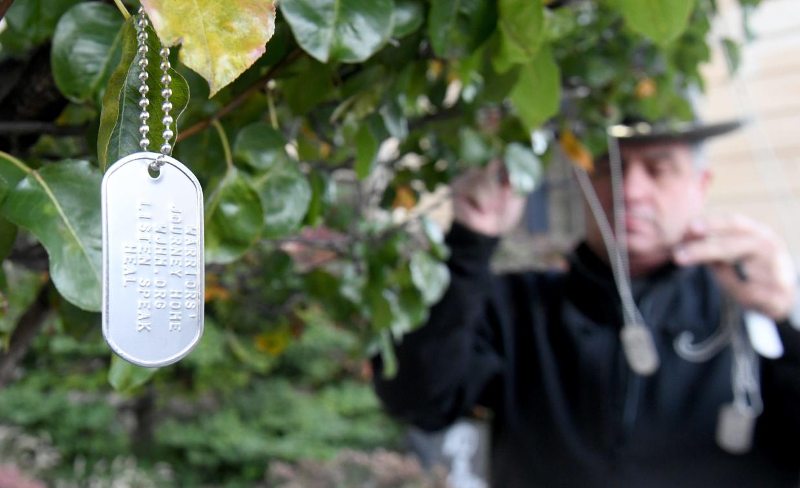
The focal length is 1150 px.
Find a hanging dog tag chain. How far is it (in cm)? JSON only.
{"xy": [152, 241], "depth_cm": 27.4}
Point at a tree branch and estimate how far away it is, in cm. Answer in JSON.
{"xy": [241, 96], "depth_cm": 36.5}
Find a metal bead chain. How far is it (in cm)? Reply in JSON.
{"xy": [145, 89], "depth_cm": 26.9}
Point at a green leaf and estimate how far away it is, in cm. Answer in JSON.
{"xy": [128, 102], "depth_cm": 27.2}
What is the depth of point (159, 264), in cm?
27.4
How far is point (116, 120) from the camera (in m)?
0.27
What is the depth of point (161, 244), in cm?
27.5
